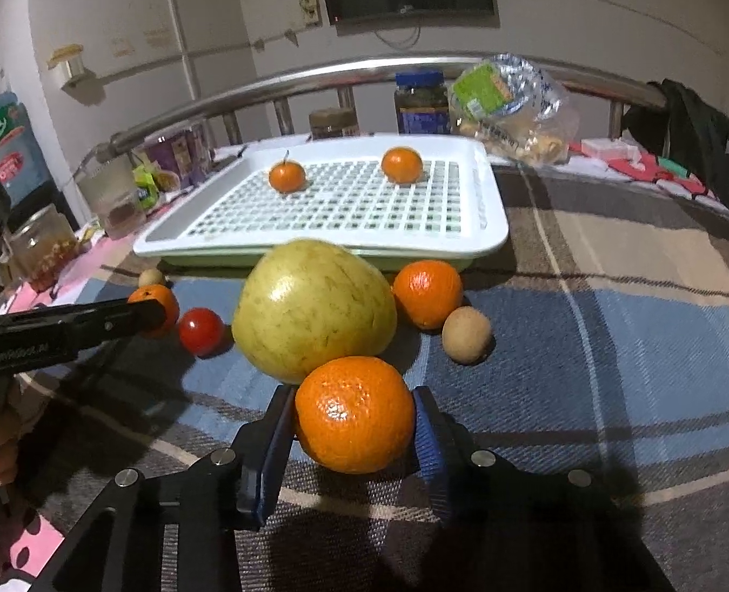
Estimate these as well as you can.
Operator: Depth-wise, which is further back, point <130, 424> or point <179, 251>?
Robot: point <179, 251>
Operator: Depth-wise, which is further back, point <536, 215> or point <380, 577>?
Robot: point <536, 215>
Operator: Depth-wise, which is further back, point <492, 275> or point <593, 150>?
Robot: point <593, 150>
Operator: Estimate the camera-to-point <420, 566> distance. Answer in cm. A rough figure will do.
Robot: 9 centimeters
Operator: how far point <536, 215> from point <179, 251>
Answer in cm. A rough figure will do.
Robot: 31 centimeters
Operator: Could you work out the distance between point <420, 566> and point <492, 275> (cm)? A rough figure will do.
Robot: 18 centimeters
